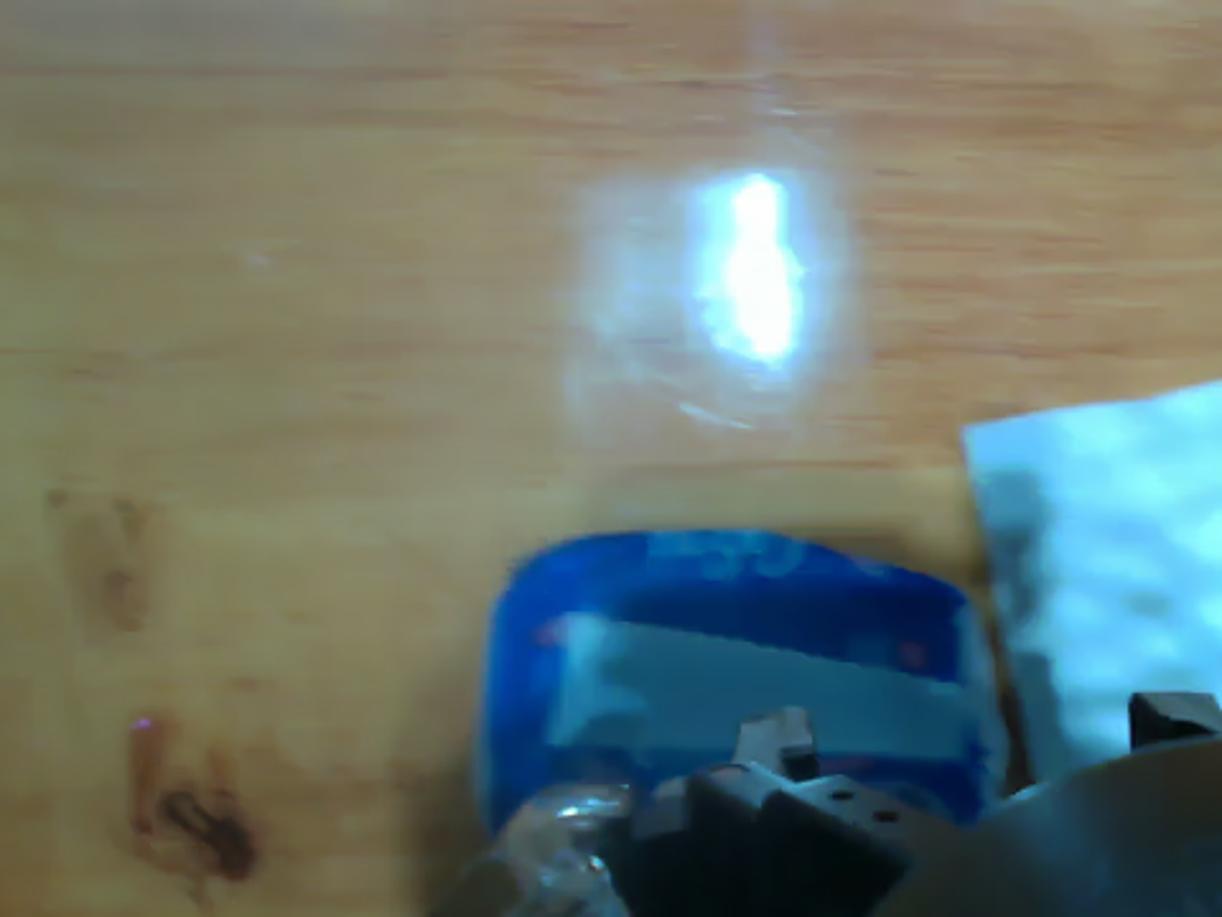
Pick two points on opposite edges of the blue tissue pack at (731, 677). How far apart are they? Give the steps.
Physical size ≈ 14.2 cm
Edges: (485, 681), (992, 673)
Size in pixels = √((992 - 485)² + (681 - 673)²) = 507 px
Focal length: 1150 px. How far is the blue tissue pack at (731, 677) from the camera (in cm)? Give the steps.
Distance from the camera = focal length · physical size / size in pixels = 1150 · 14.2 / 507 = 32.2 cm
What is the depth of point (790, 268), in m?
0.333
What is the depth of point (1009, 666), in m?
0.342
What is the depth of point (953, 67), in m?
0.332
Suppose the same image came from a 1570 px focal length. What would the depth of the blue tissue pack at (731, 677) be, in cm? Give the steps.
Distance from the camera = focal length · physical size / size in pixels = 1570 · 14.2 / 507 = 44.0 cm
